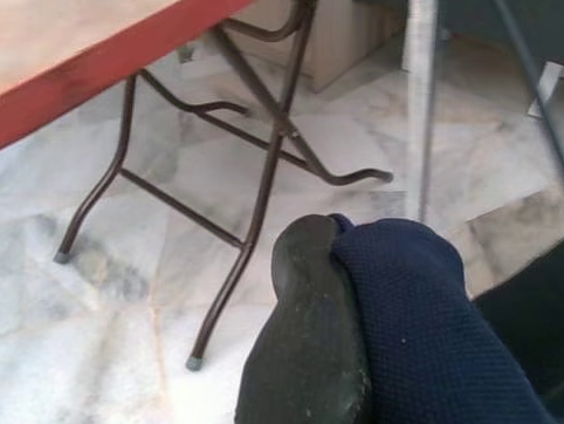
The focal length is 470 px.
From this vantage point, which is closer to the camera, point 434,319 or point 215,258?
point 434,319

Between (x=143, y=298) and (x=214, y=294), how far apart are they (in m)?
0.14

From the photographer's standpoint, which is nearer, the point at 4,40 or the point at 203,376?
the point at 4,40

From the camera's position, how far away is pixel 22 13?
20.4 cm

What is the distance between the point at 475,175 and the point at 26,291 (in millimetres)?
1023

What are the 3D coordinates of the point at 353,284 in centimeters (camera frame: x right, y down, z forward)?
(1.1, 1.1, 7.4)

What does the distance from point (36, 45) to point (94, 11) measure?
0.03m

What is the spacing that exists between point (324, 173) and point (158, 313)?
0.42m

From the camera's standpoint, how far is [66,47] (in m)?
0.19

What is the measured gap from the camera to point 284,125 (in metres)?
0.74

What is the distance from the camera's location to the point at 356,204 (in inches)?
42.60

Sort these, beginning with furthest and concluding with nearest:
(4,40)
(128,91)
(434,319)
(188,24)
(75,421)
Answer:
(128,91) > (75,421) > (188,24) > (4,40) > (434,319)

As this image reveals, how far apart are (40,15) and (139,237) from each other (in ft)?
2.97

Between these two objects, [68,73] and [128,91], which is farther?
[128,91]

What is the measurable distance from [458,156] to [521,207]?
0.676ft

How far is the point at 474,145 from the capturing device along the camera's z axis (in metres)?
1.19

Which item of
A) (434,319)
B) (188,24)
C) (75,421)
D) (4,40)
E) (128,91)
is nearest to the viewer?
(434,319)

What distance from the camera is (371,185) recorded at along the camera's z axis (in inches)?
44.17

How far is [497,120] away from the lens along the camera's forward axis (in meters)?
1.24

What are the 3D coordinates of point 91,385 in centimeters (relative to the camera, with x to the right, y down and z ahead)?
(-33.8, 31.0, 86.3)

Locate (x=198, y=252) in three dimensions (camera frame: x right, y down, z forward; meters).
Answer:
(-0.176, 0.086, 1.028)

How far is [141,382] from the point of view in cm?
85.8

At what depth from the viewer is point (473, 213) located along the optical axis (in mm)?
1042
